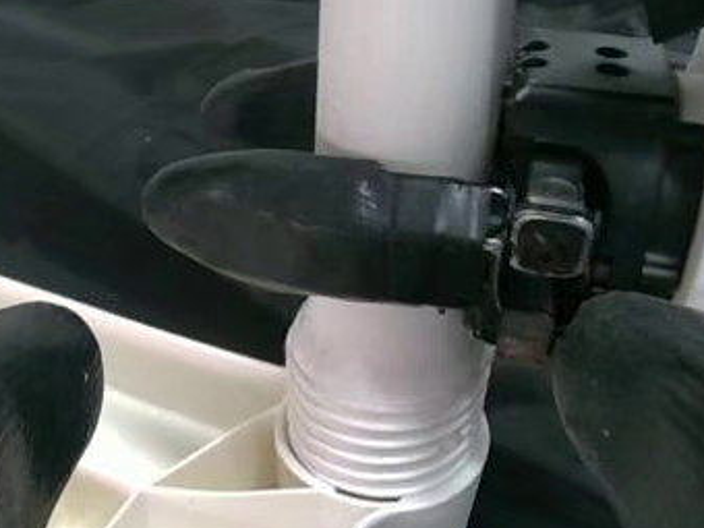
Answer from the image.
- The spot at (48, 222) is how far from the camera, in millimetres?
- Depth: 348 millimetres.
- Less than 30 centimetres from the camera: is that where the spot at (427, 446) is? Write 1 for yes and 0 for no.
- 1
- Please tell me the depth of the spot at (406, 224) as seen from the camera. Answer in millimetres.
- About 142 millimetres from the camera.
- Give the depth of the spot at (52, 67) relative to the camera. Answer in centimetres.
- About 43.9 centimetres.
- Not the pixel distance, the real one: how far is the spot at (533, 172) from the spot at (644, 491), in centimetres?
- 7.6 centimetres
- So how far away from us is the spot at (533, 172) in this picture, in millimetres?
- 149 millimetres.
